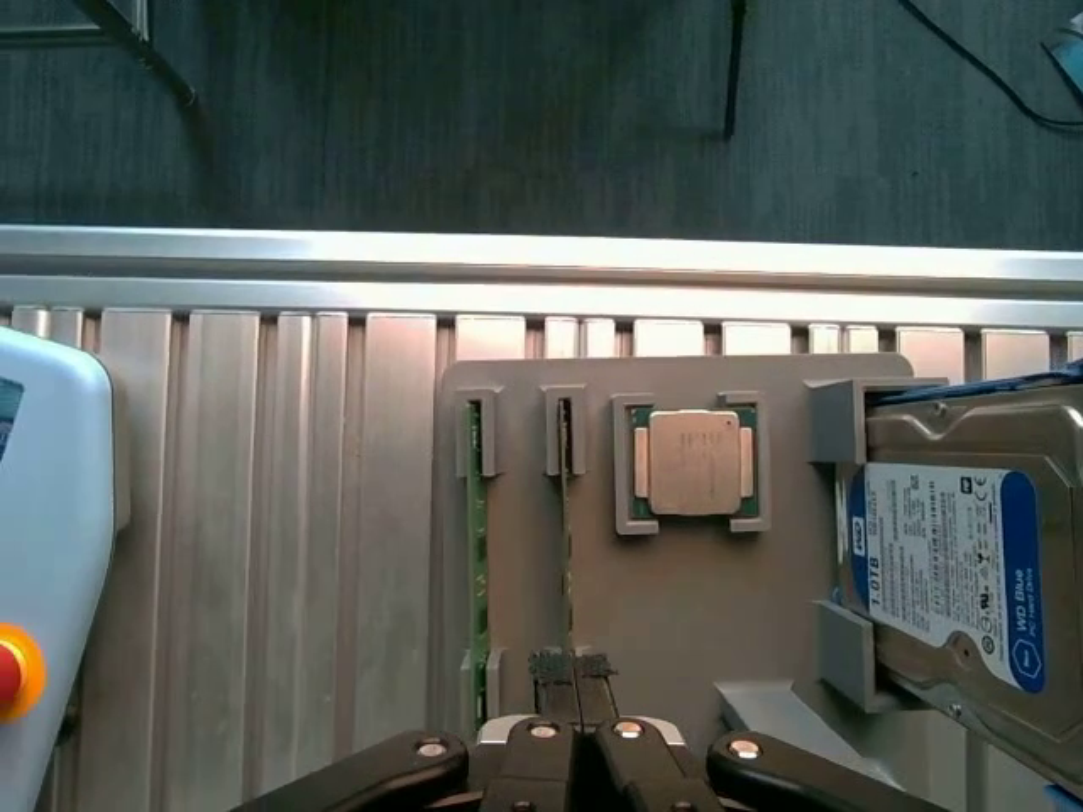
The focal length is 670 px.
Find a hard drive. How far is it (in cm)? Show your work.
Pixel: (960, 528)
Edges: (960, 388), (960, 721)
Size in the image = 721 - 388 = 333 px
Real size ≈ 10.4 cm
Depth = focal length × real size / size in the image = 670 × 10.4 / 333 = 20.9 cm
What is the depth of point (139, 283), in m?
0.299
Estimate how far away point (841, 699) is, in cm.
28.5
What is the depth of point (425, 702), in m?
0.289
